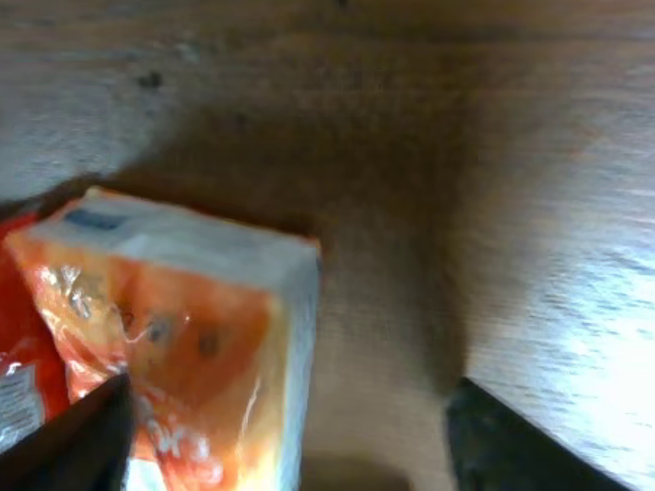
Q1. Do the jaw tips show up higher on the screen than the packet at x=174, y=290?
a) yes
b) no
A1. b

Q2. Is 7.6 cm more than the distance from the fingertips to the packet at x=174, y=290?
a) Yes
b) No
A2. a

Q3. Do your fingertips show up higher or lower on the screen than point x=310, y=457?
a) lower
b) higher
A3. b

